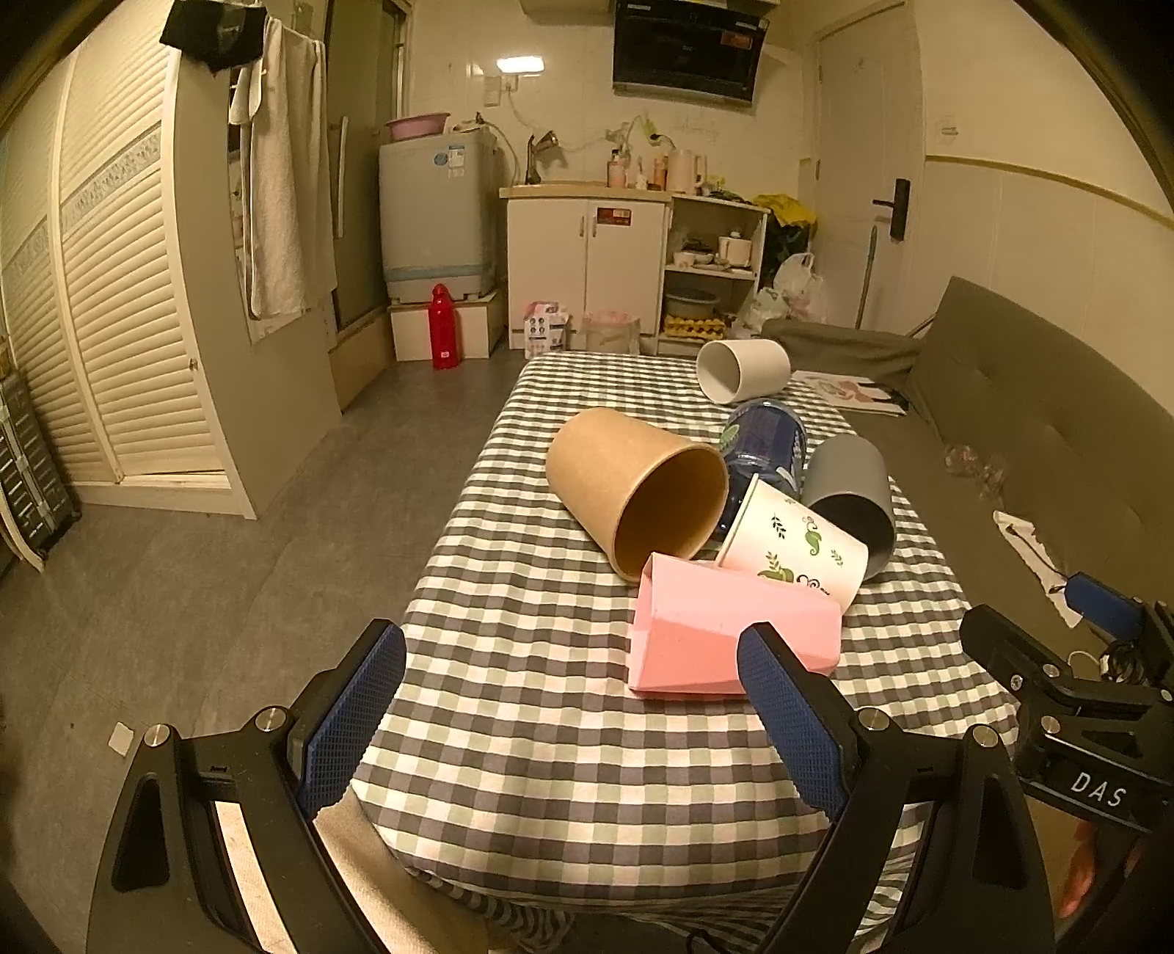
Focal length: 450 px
**Question:** A helper must lay a rope straight from the camera to one object. Which requires the shortest rope, the grey cup at (845,485) or the white cup at (731,369)?
**Answer:** The grey cup.

**Question:** If the grey cup at (845,485) were turned to face the brown paper cup at (662,501), would it be facing to the left or right in the photo?
**Answer:** Left.

**Question:** If the frame were rotated by one half-turn, where would the grey cup at (845,485) sit relative to the brown paper cup at (662,501), left or right?
**Answer:** Left.

